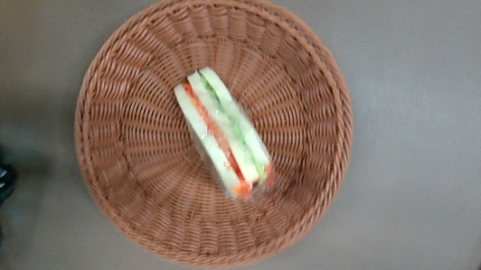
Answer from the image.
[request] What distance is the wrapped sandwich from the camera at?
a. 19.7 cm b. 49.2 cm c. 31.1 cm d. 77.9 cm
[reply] c.
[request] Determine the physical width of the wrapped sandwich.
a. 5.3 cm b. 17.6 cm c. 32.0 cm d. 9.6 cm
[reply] a.
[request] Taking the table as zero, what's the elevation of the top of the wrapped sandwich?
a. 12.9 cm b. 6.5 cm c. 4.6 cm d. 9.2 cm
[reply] a.
